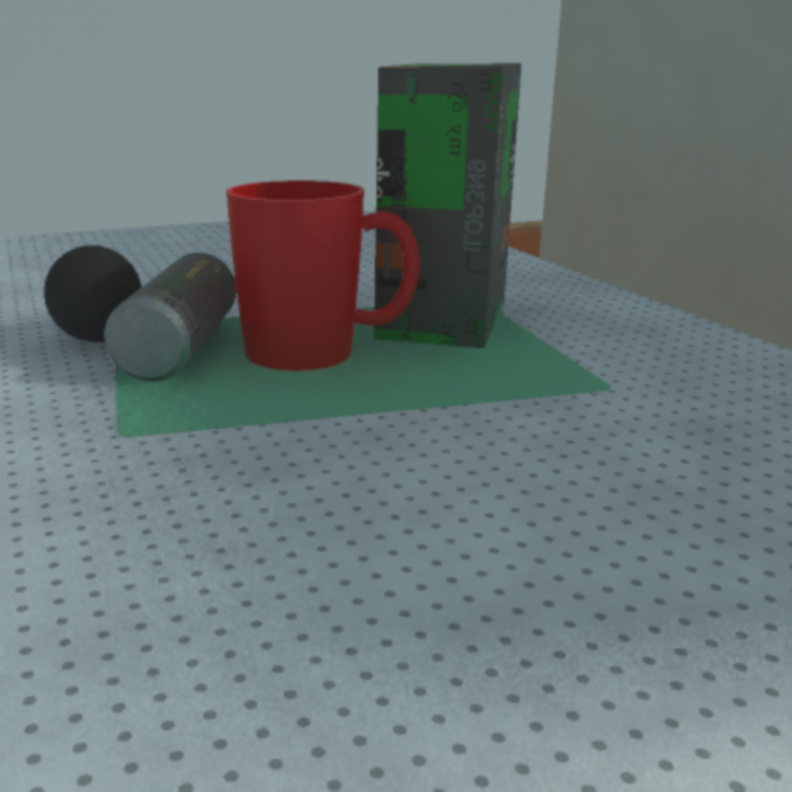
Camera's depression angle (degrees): 22°
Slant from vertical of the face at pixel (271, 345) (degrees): 6°
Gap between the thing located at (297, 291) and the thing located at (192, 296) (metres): 0.017 metres
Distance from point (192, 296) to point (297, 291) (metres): 0.071 metres
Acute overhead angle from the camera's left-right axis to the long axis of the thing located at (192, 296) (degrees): 87°
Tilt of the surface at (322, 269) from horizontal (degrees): 86°
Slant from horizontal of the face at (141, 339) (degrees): 90°
